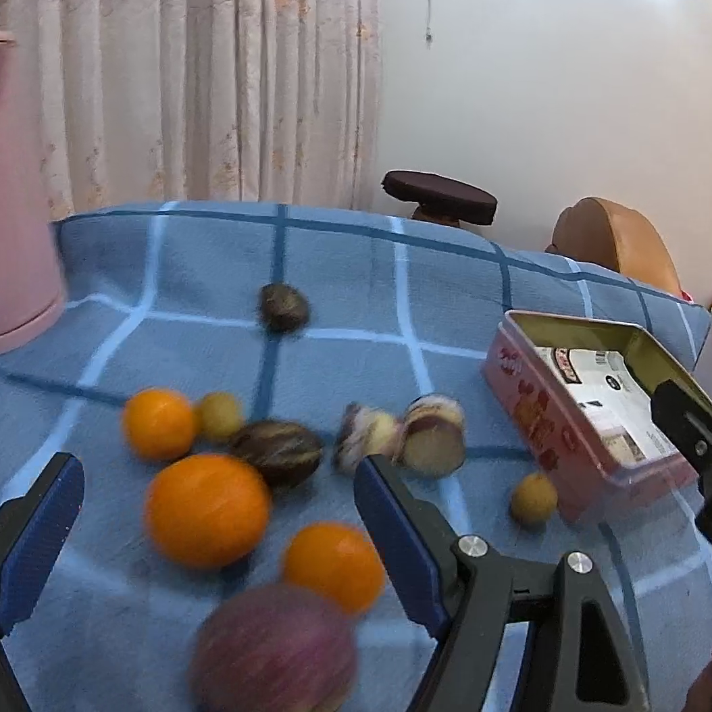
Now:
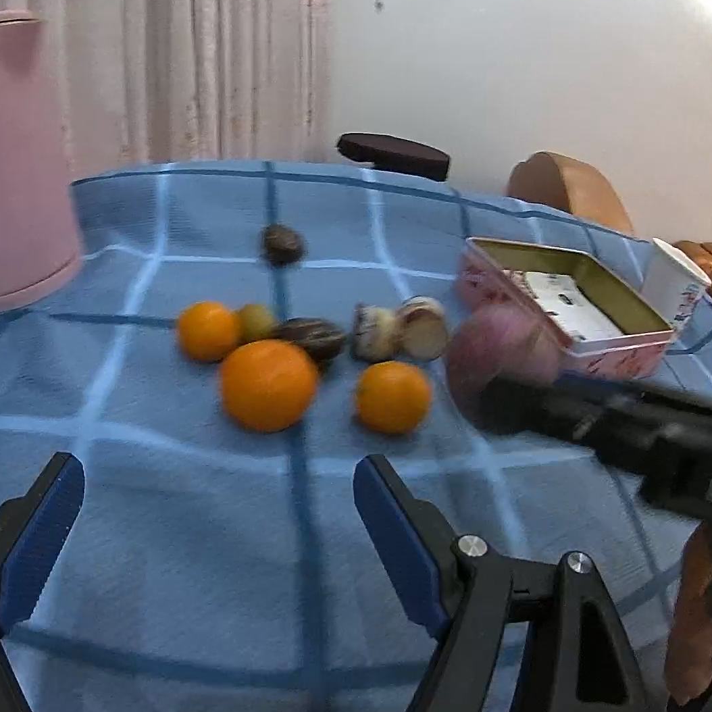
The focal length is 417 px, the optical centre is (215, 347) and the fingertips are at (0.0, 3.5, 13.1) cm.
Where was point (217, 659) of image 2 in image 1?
out of view
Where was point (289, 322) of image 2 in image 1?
[257, 425]
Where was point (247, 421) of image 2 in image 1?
[173, 554]
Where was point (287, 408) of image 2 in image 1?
[222, 547]
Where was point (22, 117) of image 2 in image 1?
out of view
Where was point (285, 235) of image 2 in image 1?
[285, 297]
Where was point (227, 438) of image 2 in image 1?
[152, 566]
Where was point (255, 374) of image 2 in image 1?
[186, 503]
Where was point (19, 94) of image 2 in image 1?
out of view
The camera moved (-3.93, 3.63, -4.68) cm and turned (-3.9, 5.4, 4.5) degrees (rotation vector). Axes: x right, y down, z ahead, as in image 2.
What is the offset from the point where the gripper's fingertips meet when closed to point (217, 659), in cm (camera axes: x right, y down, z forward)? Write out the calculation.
In image 1: out of view, so can't triangulate
Depth ≈ 11.5 cm
Right of the camera ≈ 0.1 cm
Down from the camera ≈ 10.9 cm
Offset = (right, down, depth) - fingertips = (0.1, 10.9, 11.5) - (0.0, 3.5, 13.1) = (0.1, 7.4, -1.6) cm
Between the fingers? no
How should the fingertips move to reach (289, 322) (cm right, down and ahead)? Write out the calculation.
In image 1: (257, 425)
Lens distortion: small
Corrected for the turn = (257, 425) rotated by (3.9, -5.4, -4.5) degrees = (222, 394)
Parallax in y = 394 - 322 = 72 px
Pixels from centre = 394 - 347 = 47 px
Depth = (focal length × move down - pixels from centre × move ahead) / parallax = (417 × 3.63 - 47 × (-4.68)) / 72 = (1513.71 - (-219.96)) / 72 = 1733.67 / 72 = 24.1 cm
Right of the camera = (x - centre x) × depth / focal length = (289 - 215) × 24.1 / 417 = 4.3 cm
Down from the camera = (y - centre y) × depth / focal length = (322 - 347) × 24.1 / 417 = -1.4 cm
Offset = (right, down, depth) - fingertips = (4.3, -1.4, 24.1) - (0.0, 3.5, 13.1) = (4.3, -4.9, 11.0) cm
Between the fingers? no
